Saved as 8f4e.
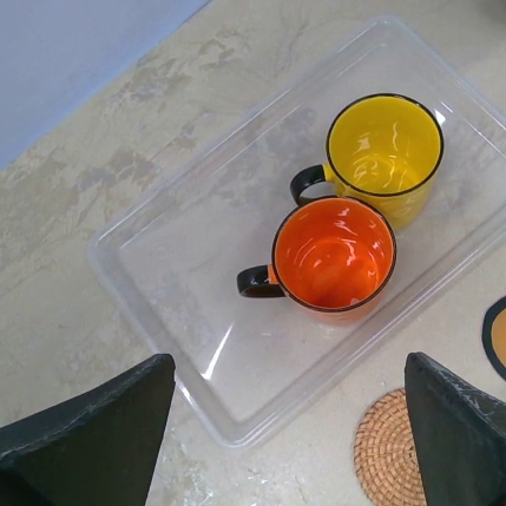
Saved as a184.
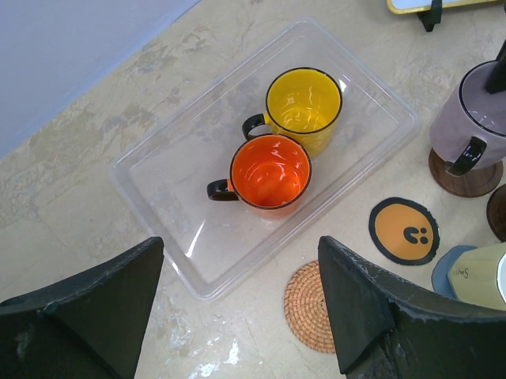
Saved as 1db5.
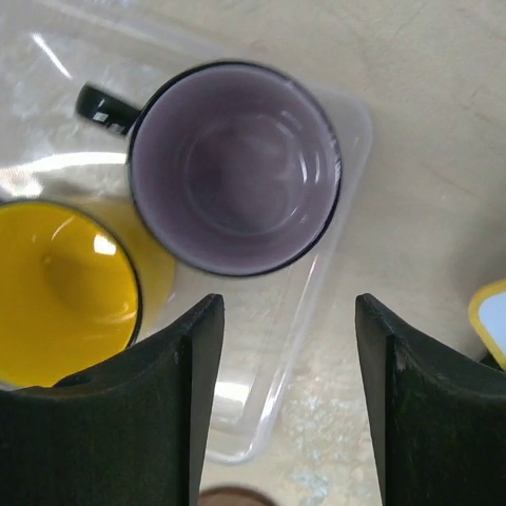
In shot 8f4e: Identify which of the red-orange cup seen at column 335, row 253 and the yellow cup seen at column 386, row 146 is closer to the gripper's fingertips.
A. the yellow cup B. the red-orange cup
B
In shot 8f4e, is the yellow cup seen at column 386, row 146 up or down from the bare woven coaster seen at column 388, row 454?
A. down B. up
B
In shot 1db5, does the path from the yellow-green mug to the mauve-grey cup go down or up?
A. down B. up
B
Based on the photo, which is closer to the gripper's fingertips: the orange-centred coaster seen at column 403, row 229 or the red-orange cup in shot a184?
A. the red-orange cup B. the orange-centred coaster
A
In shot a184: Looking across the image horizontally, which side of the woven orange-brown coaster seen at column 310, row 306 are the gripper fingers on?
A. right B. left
B
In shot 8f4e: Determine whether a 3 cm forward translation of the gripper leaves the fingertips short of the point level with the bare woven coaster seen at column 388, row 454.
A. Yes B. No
A
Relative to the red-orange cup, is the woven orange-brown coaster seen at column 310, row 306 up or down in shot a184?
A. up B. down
B
